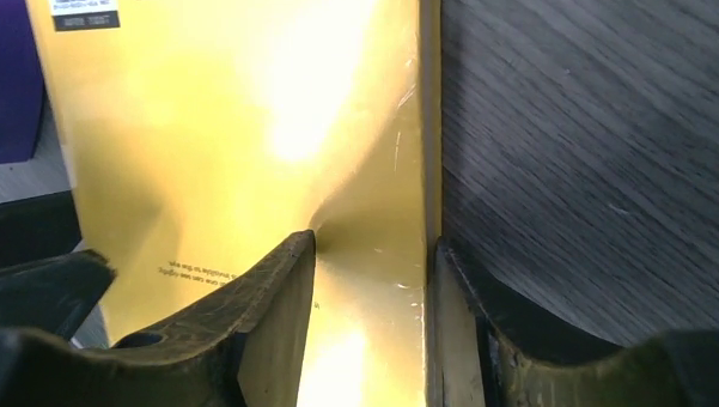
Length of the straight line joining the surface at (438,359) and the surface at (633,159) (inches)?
roughly 3 inches
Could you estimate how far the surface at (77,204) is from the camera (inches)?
roughly 8 inches
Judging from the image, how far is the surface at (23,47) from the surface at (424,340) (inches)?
roughly 8 inches
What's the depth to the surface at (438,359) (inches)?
roughly 6 inches
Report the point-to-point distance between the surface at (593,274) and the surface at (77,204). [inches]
roughly 7 inches
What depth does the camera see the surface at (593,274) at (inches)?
roughly 5 inches
